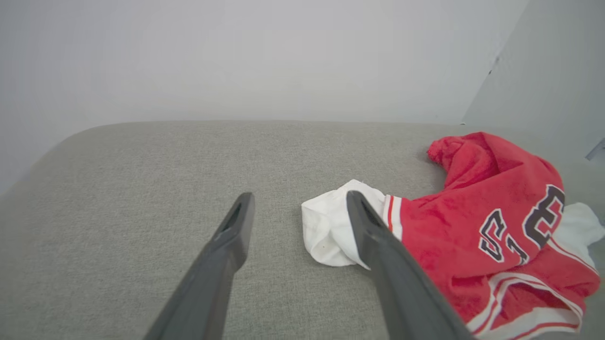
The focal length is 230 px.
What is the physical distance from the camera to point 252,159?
1.075 feet

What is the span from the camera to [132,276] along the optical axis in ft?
0.64

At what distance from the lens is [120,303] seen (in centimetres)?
17.9

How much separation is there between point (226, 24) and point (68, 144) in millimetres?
349

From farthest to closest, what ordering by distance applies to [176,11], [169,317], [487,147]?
[176,11], [487,147], [169,317]

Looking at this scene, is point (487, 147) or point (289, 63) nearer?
point (487, 147)

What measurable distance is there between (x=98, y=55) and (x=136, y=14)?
0.12 m

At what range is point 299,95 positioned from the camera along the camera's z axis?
0.59 m

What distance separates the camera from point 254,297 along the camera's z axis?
0.19 metres

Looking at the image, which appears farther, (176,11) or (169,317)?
(176,11)

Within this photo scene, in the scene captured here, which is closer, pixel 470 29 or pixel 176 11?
pixel 176 11

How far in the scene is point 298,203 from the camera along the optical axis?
0.884 feet

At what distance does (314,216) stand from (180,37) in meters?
0.46

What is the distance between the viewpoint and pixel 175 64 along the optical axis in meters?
0.49

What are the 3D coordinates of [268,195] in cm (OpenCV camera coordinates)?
(-3.9, 3.8, 27.5)

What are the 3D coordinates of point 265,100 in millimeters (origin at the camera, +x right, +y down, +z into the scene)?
(-90, -158, 579)

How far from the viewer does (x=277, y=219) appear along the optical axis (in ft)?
0.82

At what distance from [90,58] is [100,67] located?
22mm

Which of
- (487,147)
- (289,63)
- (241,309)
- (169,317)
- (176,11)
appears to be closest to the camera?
(169,317)

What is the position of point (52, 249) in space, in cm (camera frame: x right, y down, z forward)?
(-23.7, 8.2, 20.8)

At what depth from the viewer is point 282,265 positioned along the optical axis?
213 millimetres

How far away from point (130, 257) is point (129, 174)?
0.13 meters

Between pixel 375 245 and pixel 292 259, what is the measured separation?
0.16 meters
